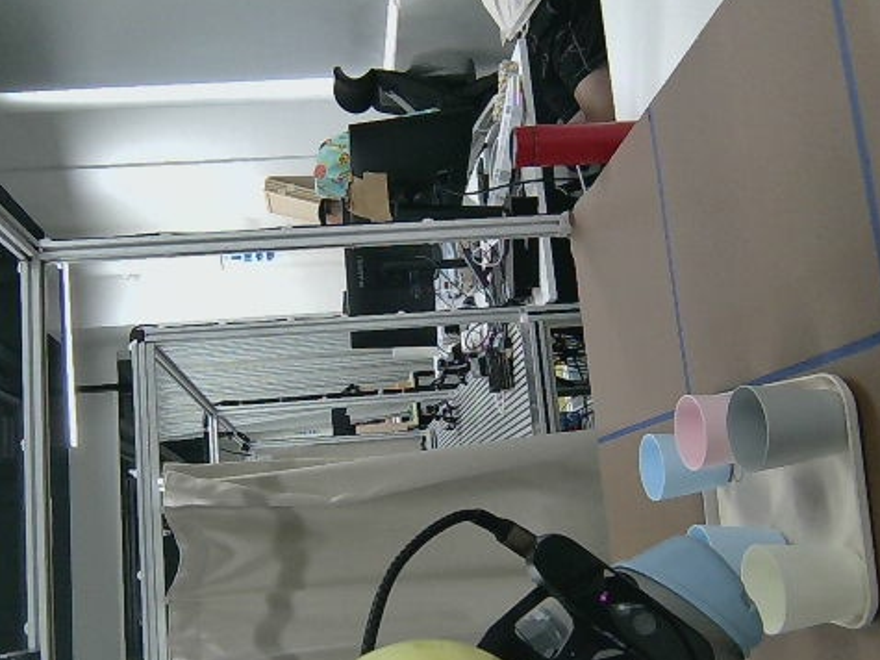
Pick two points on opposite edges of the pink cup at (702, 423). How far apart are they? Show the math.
True size ≈ 6.9 cm
Opposite edges: (702, 396), (704, 466)
Size in pixels = sqrt((704 - 702)^2 + (466 - 396)^2) = 70 px
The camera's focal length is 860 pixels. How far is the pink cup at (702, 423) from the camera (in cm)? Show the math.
Depth = focal length * true size / size in pixels = 860 * 6.9 / 70 = 84.8 cm
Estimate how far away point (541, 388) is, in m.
2.093
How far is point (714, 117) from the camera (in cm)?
93.8
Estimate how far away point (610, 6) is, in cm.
149.7
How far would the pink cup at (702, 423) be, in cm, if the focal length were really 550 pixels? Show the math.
Depth = focal length * true size / size in pixels = 550 * 6.9 / 70 = 54.2 cm
